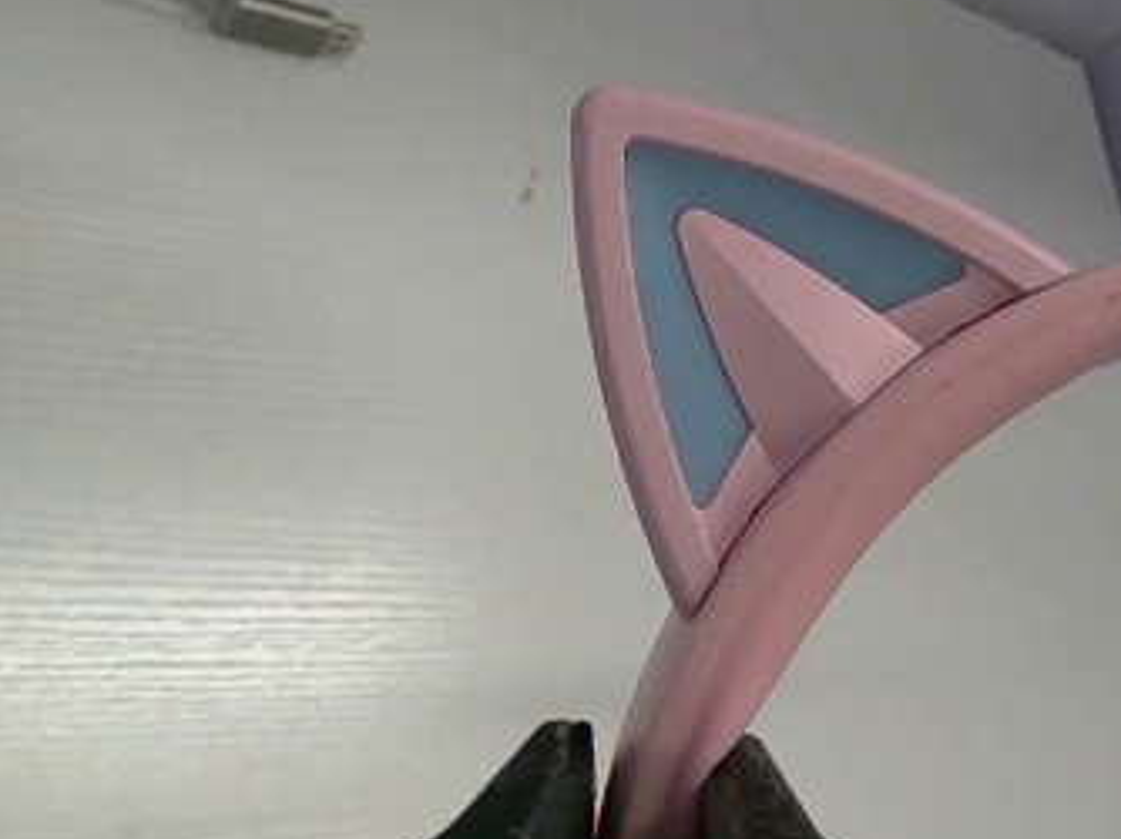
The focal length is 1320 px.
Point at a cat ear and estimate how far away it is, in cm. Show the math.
Pixel: (770, 273)
Edges: (577, 110), (851, 414)
Span in pixels = √((851 - 577)² + (414 - 110)²) = 409 px
True span ≈ 4.0 cm
Depth = focal length × true span / span in pixels = 1320 × 4.0 / 409 = 12.9 cm
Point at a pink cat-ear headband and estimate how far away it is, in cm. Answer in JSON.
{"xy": [813, 323], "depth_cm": 13.1}
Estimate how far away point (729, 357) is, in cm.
13.1
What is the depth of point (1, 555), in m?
0.344
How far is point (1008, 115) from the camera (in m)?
0.747
